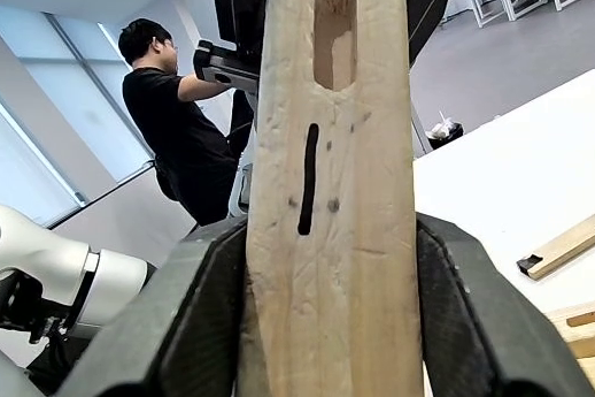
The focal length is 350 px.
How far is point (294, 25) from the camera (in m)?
0.087
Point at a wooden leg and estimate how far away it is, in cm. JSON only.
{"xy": [330, 387], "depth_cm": 7.1}
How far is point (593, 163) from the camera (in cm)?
46.2
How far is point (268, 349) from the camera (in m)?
0.074
